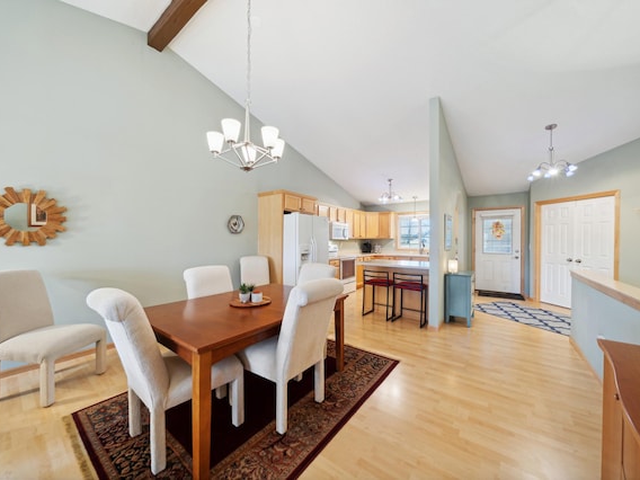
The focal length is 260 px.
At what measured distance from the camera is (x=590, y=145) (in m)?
4.05

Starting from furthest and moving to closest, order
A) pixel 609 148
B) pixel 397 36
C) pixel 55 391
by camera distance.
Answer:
pixel 609 148 > pixel 397 36 > pixel 55 391

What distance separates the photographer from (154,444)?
1.36m

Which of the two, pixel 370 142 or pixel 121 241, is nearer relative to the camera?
pixel 121 241

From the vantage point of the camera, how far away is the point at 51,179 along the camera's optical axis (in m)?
2.55

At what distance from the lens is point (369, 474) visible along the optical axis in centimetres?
140

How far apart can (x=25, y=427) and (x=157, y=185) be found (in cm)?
249

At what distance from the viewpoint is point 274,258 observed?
172 inches

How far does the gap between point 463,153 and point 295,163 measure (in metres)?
3.12

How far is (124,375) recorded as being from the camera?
2.40m

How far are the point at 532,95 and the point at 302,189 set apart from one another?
3660mm

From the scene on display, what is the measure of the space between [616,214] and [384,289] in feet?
11.9

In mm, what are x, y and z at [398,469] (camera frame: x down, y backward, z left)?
(1254, -1436, -428)

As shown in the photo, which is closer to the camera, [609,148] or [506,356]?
[506,356]

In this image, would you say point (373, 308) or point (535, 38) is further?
point (373, 308)

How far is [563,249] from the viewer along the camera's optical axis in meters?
4.91

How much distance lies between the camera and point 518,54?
2.64 metres

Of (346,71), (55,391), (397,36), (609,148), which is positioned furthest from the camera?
(609,148)

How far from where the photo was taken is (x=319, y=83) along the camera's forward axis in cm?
353

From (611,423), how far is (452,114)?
377cm

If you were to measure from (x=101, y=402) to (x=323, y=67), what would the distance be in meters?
4.03

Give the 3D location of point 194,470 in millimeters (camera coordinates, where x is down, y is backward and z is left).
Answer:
(1177, -1327, 644)

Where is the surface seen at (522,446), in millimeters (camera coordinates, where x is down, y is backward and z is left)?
(1254, -1603, -1227)
